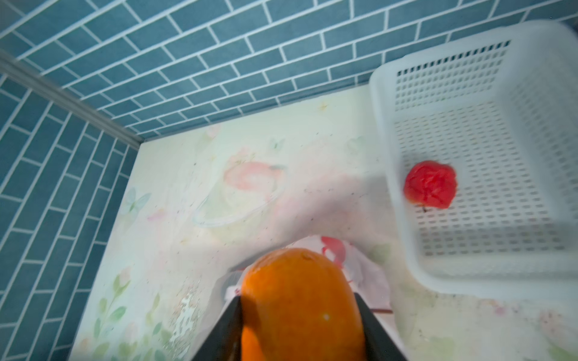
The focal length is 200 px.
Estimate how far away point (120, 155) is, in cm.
70.1
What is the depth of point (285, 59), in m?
0.488
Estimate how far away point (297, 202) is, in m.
0.449
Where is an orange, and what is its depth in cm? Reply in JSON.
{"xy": [302, 317], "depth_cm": 6.8}
